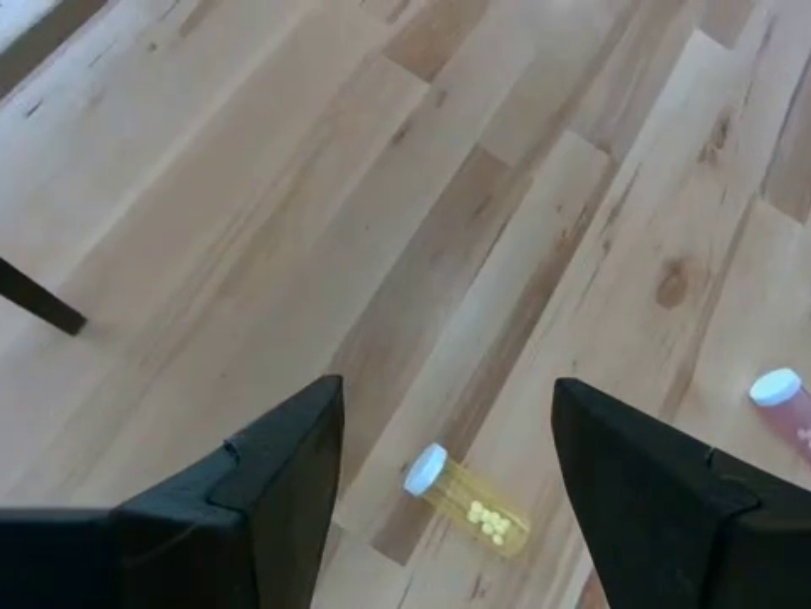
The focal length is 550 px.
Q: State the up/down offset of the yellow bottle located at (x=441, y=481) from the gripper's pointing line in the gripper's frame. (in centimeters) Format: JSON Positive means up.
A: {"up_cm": -12.6}
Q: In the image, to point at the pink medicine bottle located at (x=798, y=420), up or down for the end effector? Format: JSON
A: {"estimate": "down"}
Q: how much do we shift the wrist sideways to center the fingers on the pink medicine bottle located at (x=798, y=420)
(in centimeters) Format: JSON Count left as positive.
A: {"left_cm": -22.2}
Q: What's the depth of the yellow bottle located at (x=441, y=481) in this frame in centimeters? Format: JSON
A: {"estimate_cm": 28.5}
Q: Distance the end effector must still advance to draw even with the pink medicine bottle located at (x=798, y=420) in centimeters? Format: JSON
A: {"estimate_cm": 18.6}
